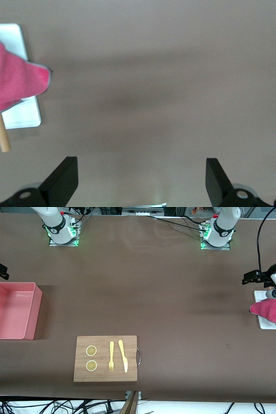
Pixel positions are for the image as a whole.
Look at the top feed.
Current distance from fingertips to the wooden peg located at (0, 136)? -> Around 38.3 centimeters.
